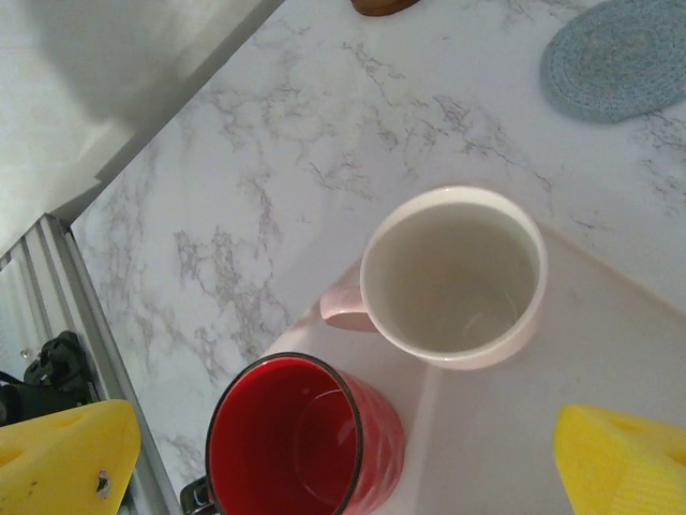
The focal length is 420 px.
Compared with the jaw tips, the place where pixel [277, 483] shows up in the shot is lower.
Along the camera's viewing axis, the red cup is 28 cm out.
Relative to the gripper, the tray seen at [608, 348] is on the right.
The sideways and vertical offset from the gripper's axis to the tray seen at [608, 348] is 15 cm to the right and 7 cm down.
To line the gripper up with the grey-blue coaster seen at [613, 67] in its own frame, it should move 19 cm to the right and 7 cm up.
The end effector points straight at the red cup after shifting 3 cm to the left and 15 cm down.
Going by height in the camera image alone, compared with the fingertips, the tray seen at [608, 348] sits higher.
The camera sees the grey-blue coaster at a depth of 29 cm.
